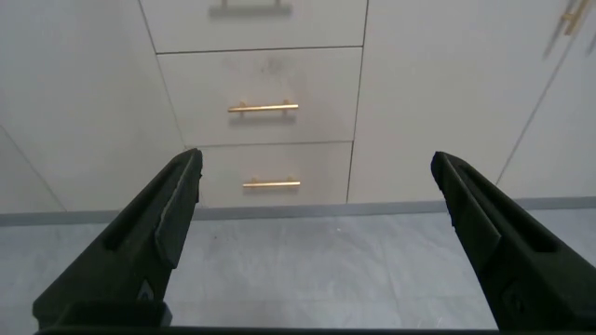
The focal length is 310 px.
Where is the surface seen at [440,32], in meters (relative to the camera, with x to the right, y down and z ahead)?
(0.278, -0.262, 0.579)

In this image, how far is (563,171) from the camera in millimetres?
865

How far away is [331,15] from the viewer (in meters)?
0.550

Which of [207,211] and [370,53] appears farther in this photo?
[207,211]

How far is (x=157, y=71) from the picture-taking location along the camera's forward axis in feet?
1.975

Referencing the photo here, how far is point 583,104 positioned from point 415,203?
0.460m

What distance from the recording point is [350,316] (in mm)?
734

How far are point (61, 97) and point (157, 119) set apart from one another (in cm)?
20.1

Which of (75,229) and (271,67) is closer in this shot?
(271,67)

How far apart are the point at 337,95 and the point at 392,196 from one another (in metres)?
0.384

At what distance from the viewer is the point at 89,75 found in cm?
61.1

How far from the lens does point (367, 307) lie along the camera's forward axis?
2.460 feet

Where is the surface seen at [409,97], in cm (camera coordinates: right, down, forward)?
(25.0, -15.7, 67.0)

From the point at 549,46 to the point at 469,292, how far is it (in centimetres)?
59.4

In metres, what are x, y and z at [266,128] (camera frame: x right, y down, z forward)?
(-0.069, -0.090, 0.702)

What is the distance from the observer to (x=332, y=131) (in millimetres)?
718

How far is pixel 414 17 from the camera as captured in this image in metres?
0.558

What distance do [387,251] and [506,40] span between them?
57.9 centimetres

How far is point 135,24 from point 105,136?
29.7 centimetres

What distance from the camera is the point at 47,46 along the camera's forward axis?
571 millimetres

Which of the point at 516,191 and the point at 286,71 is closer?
the point at 286,71
